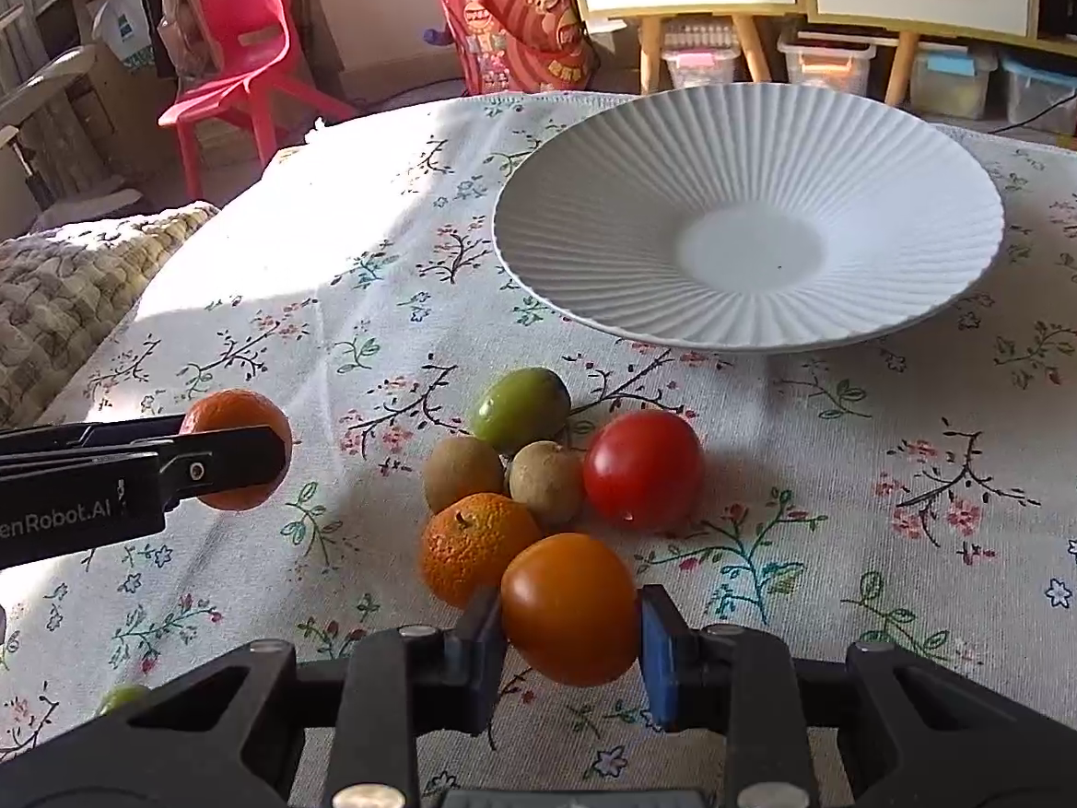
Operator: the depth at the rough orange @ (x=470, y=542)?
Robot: 18.8cm.
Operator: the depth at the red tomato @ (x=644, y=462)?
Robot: 19.4cm.
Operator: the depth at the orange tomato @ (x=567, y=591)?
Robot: 12.8cm.
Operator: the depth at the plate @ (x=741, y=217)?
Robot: 29.8cm.
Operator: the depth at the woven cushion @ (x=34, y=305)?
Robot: 34.8cm.
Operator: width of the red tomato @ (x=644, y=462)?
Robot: 3.4cm.
